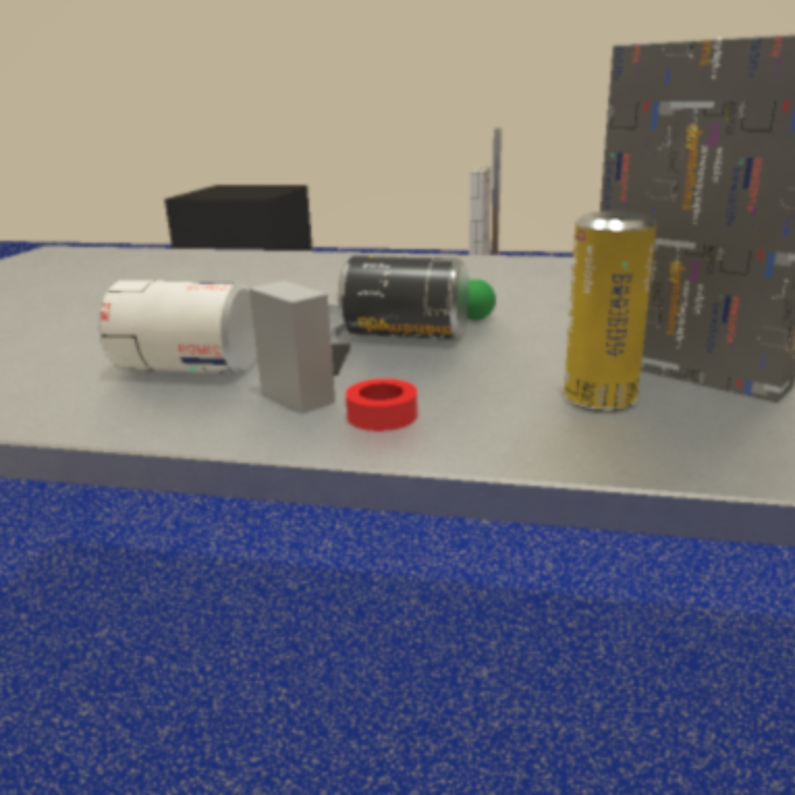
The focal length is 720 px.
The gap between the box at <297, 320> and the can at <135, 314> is 30 millimetres.
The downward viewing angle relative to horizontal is 23°.
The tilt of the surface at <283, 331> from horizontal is 90°.
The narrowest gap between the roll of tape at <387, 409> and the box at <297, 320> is 19 millimetres.
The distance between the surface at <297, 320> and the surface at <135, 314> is 156 millimetres.
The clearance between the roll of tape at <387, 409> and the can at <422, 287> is 125 millimetres.
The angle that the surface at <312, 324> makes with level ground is 90°.
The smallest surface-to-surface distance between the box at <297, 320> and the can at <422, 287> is 102 millimetres.
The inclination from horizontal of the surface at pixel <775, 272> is 90°.
